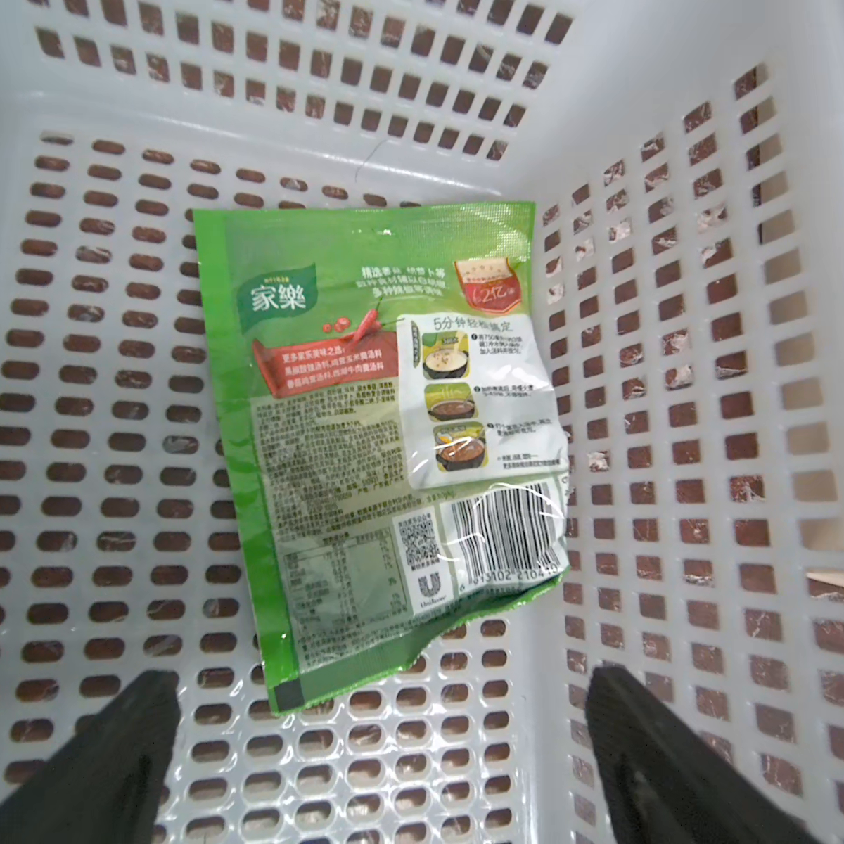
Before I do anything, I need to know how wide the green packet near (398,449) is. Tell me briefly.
Around 111 millimeters, I'd say.

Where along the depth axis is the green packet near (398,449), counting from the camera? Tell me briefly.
154 millimeters from the camera.

